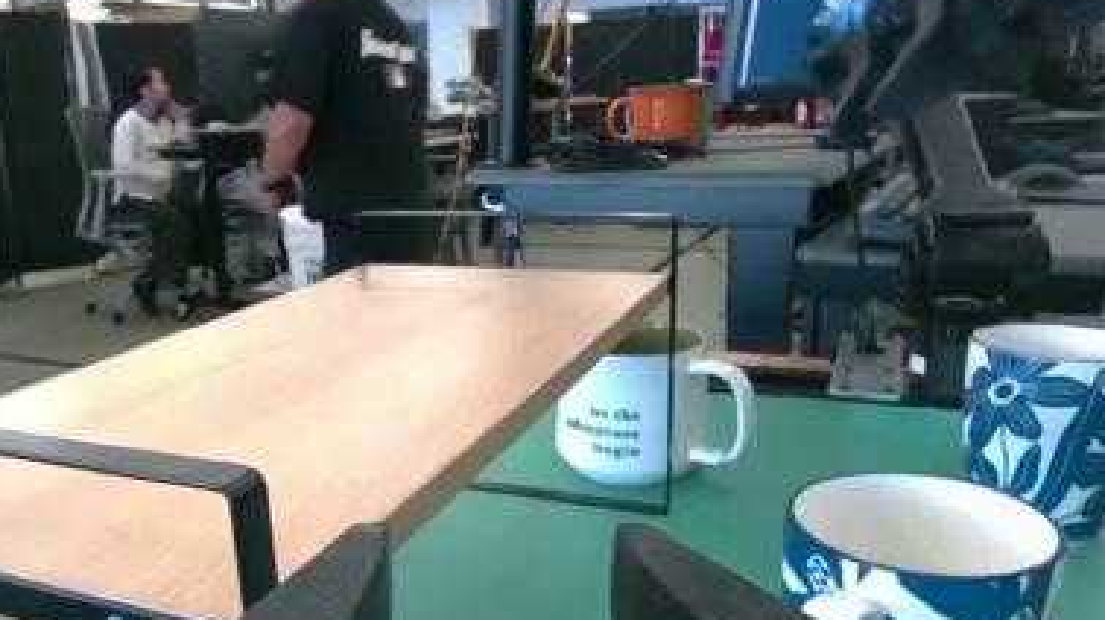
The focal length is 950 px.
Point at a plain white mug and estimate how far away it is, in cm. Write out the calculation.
Pixel: (615, 434)
Edge pixels: (654, 329), (654, 481)
Span in pixels = 481 - 329 = 152 px
True span ≈ 9.2 cm
Depth = focal length × true span / span in pixels = 950 × 9.2 / 152 = 57.5 cm
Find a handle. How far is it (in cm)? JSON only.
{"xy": [705, 457], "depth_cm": 60.1}
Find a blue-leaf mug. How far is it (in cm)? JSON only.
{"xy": [1056, 387], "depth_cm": 47.4}
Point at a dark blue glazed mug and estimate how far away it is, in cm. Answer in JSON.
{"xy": [945, 580], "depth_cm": 27.1}
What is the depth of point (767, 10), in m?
0.934
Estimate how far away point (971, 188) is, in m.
0.652
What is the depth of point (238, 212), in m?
4.231
